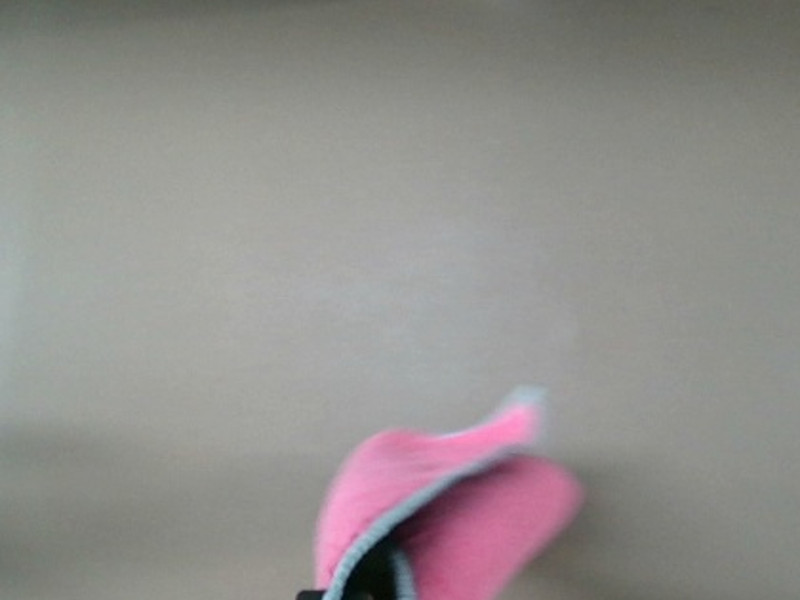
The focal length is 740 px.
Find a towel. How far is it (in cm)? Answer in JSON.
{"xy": [448, 530], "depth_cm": 19.6}
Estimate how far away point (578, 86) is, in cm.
52.3
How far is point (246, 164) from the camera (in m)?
0.583
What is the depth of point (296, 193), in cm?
57.0
